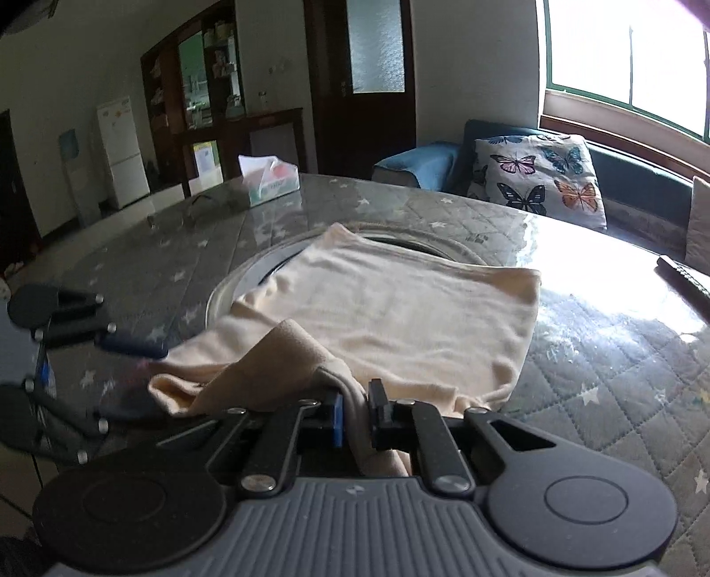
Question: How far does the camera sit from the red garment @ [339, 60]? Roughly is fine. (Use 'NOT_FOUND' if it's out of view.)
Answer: NOT_FOUND

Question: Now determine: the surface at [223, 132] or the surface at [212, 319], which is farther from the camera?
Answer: The surface at [223, 132].

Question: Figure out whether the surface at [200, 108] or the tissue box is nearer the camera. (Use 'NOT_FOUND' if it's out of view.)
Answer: The tissue box.

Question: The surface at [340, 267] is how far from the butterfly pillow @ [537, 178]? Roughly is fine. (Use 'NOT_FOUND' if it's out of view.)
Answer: 1.32 m.

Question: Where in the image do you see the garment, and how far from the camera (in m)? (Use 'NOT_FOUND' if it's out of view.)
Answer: [400, 311], 0.32 m

